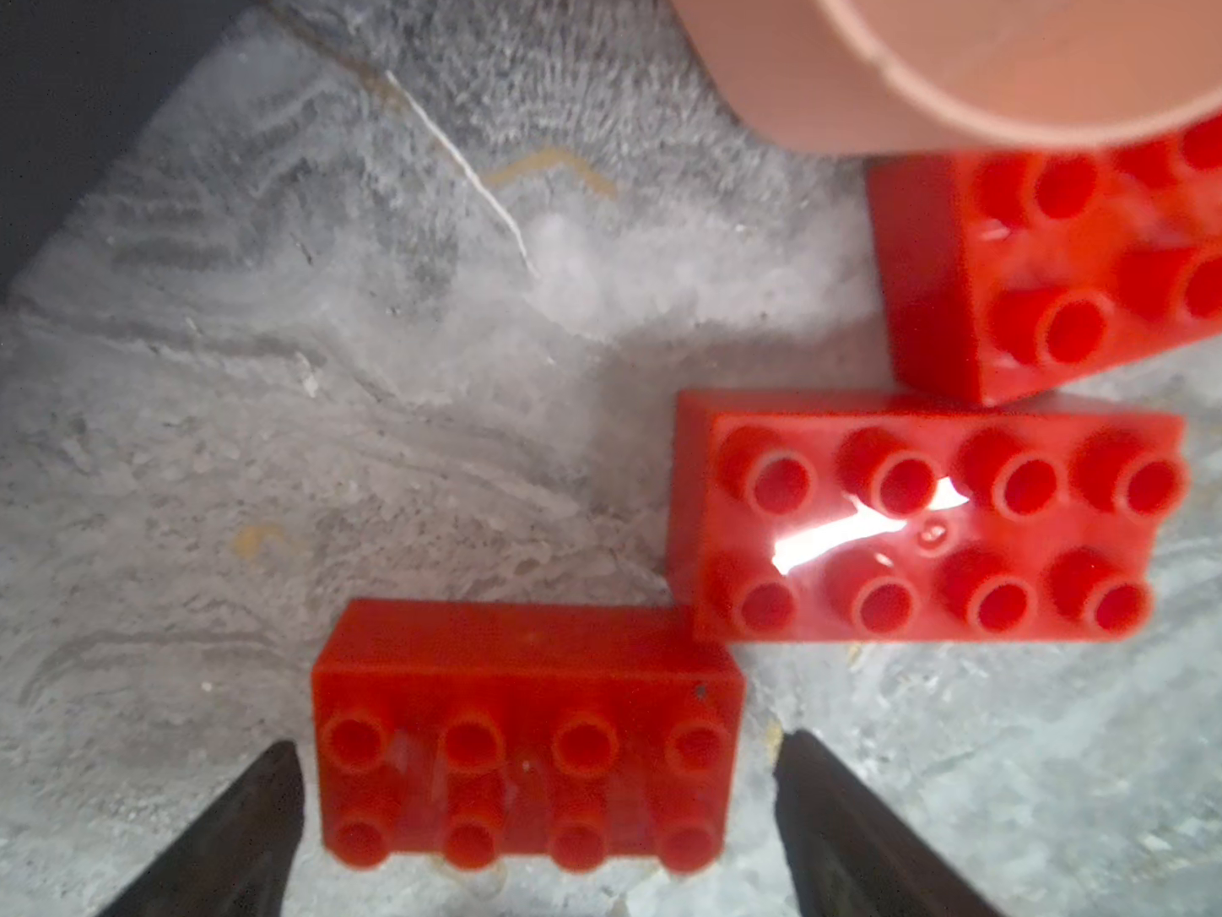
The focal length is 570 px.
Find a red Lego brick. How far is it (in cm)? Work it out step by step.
Pixel: (519, 729)
Edges: (316, 732), (736, 739)
Size in pixels = √((736 - 316)² + (739 - 732)²) = 420 px
Actual size ≈ 5.9 cm
Distance = focal length × actual size / size in pixels = 570 × 5.9 / 420 = 8.0 cm
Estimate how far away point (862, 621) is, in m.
0.077
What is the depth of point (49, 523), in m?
0.095
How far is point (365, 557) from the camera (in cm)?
9.8
